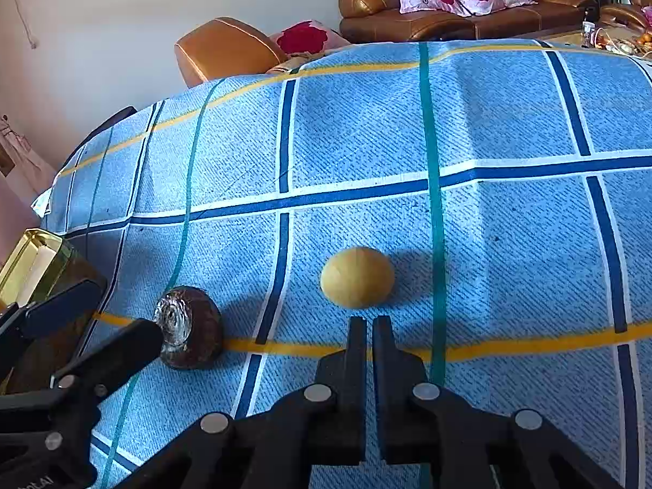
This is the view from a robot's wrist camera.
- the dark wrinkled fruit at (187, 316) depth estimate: 12.8 cm
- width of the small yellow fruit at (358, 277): 2.9 cm
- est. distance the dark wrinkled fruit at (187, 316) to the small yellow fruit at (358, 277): 7.7 cm
